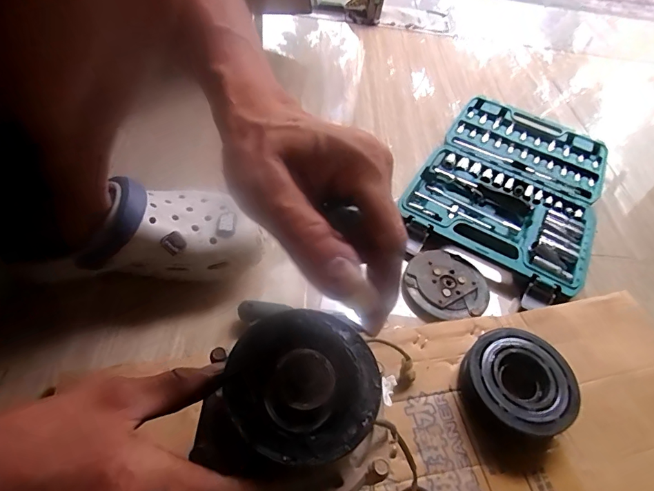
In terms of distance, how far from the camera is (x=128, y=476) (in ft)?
0.59

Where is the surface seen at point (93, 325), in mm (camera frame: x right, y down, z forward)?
(-241, 82, 436)

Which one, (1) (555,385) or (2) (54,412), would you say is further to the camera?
(1) (555,385)

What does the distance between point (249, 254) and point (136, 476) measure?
288mm

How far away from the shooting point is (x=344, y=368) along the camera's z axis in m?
0.24

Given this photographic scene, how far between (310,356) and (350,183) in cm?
10.6

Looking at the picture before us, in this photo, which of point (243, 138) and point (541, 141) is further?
point (541, 141)

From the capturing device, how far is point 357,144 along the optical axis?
18.4 cm

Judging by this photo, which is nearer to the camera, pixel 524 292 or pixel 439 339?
pixel 439 339

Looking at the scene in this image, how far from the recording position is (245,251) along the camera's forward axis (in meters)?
0.45

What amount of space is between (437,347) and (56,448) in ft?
1.15

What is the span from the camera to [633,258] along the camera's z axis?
1.993ft

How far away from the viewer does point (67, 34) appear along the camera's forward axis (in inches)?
9.01

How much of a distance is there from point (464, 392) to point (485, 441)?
0.154 feet

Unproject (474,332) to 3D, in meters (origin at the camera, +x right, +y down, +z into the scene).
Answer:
(0.163, 0.096, 0.465)

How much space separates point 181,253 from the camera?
1.402 ft

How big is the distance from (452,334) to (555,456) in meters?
0.14

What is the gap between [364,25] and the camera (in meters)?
0.96

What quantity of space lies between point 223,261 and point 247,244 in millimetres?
31

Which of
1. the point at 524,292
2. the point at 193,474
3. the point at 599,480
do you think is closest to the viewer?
the point at 193,474

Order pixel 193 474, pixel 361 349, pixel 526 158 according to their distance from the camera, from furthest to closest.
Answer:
pixel 526 158, pixel 361 349, pixel 193 474

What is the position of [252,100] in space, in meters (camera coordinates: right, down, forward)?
(-0.040, -0.079, 0.230)

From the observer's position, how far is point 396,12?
1.03 m
